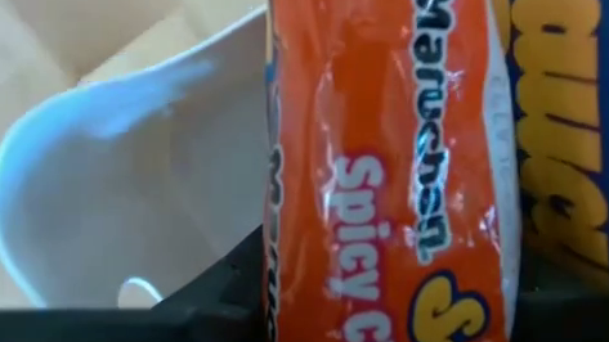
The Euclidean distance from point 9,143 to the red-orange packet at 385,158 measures 14.0 cm.
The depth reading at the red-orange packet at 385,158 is 5.3 cm.
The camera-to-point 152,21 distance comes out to 14.8 cm.
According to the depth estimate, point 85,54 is 14.8 cm from the camera.
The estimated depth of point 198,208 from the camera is 15.4 cm.
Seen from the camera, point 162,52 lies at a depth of 15.0 cm.
